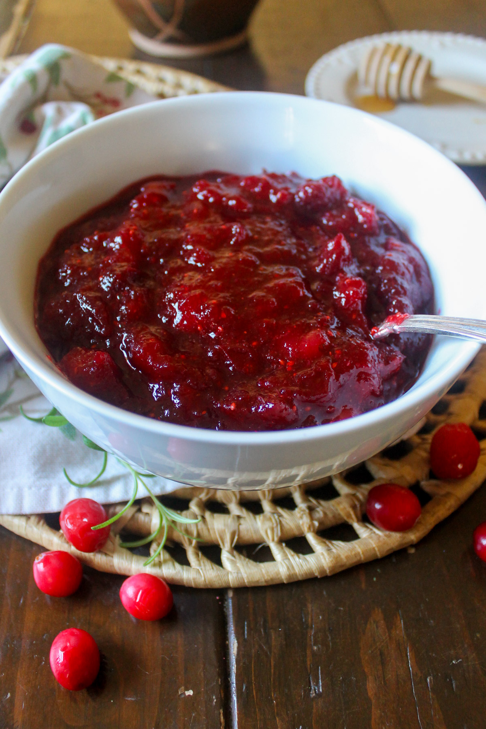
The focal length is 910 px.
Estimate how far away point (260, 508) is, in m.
0.285
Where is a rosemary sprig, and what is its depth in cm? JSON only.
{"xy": [137, 480], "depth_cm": 28.1}
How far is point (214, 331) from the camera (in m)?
0.274
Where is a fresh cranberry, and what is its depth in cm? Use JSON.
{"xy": [74, 659], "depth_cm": 24.5}
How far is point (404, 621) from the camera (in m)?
0.262
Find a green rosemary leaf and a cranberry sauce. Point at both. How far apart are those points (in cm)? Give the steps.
Green rosemary leaf: at (119, 512), depth: about 28.2 cm
Cranberry sauce: at (234, 300), depth: about 28.1 cm
Offset across the image: about 7.5 cm
Depth offset = 28.2 - 28.1 = 0.1 cm
Distance = sqrt(offset across the image^2 + depth offset^2) = sqrt(7.5^2 + 0.1^2) = 7.5 cm
